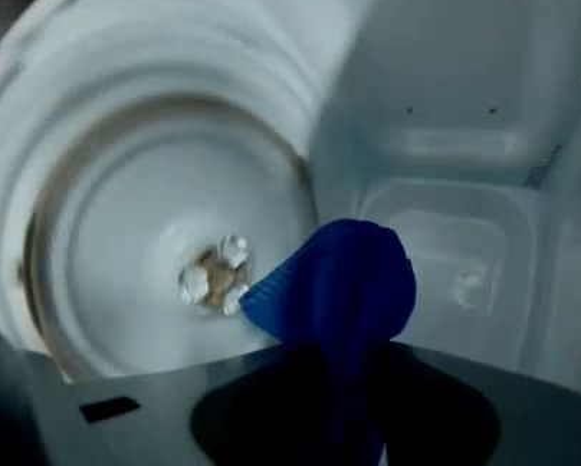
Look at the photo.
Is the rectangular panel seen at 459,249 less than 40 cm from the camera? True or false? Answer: True
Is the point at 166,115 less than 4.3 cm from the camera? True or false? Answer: False
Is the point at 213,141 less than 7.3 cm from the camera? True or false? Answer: False
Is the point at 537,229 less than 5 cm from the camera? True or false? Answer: False
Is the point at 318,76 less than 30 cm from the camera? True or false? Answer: True
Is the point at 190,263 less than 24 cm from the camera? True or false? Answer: True
